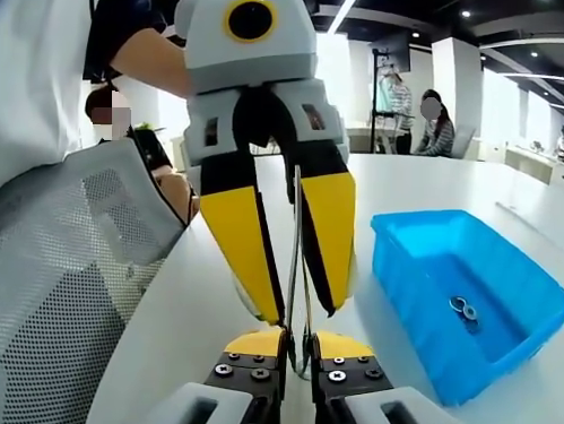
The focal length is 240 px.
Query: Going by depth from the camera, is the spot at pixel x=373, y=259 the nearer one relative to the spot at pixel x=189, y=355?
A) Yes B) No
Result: B
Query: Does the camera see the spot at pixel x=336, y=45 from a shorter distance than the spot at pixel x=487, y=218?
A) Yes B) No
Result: B
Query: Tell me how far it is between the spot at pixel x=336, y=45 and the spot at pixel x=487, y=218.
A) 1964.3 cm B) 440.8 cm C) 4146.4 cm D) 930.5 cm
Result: B
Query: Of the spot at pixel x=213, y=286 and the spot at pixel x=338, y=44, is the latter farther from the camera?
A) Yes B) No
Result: A
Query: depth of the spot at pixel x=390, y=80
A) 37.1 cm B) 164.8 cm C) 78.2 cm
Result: B
